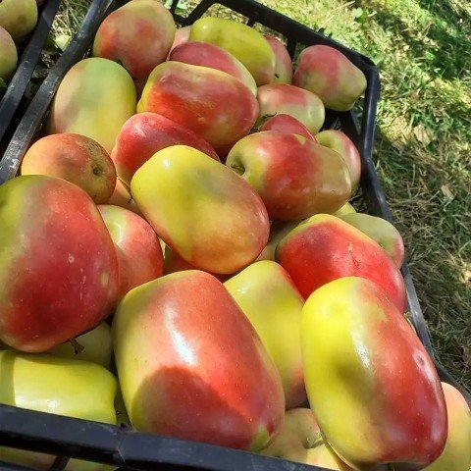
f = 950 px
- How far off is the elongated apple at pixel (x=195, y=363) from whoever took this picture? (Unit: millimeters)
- roughly 414 millimeters
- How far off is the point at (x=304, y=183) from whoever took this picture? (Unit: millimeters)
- roughly 537 millimeters
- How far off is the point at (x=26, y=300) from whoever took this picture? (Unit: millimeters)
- roughly 416 millimeters
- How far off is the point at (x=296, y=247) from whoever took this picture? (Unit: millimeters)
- roughly 511 millimeters
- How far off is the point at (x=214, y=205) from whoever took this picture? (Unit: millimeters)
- roughly 487 millimeters
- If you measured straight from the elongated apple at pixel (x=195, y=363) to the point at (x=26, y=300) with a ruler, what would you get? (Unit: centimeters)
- roughly 8.0 centimeters
